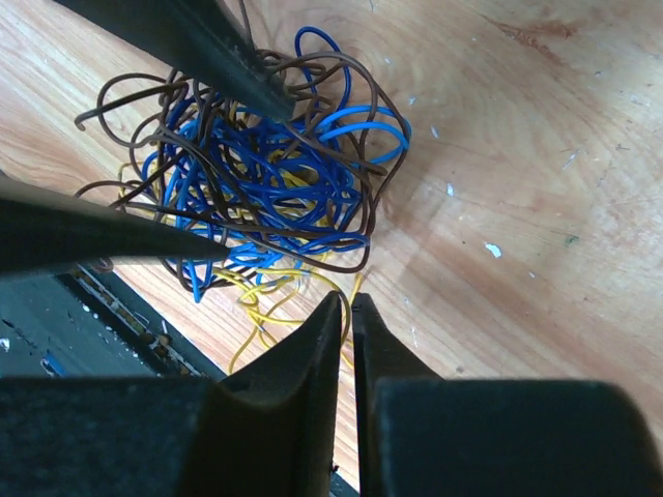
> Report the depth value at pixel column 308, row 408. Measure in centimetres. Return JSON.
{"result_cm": 6.6}
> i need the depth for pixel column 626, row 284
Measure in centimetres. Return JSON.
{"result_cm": 13.6}
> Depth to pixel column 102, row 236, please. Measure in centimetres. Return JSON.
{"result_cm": 8.8}
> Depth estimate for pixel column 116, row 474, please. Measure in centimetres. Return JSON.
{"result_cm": 3.1}
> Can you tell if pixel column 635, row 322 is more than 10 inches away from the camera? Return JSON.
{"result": false}
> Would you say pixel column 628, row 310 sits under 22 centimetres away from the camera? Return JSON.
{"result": true}
